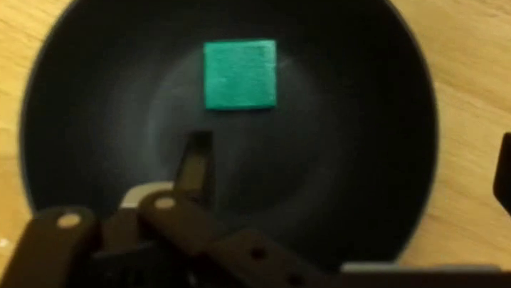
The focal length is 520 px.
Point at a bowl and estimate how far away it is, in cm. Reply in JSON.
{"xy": [355, 61], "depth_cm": 25.3}
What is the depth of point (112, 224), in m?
0.114
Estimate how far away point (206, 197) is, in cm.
13.1
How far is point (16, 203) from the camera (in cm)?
28.1
